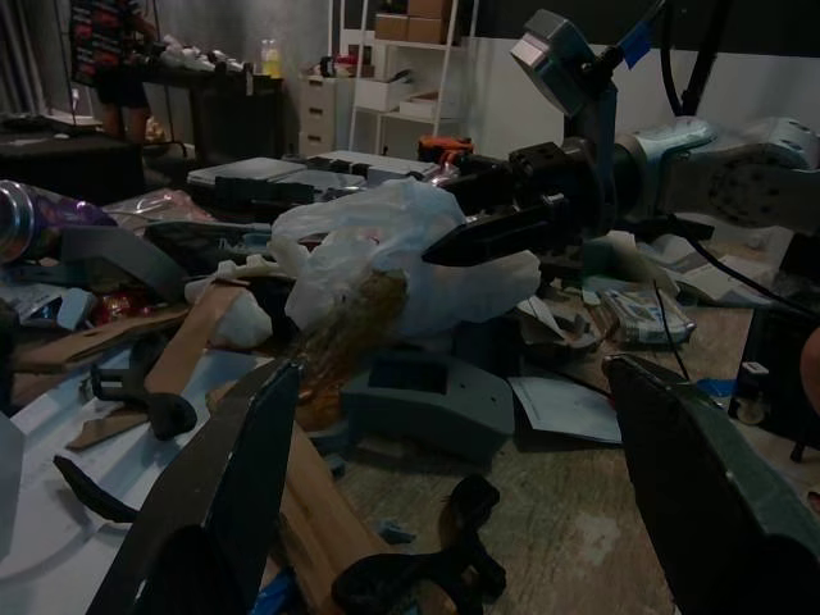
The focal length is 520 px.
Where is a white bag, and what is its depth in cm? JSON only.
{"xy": [379, 229], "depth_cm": 32.3}
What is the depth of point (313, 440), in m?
0.288
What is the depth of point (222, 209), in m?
0.648
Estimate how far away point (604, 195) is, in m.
0.321
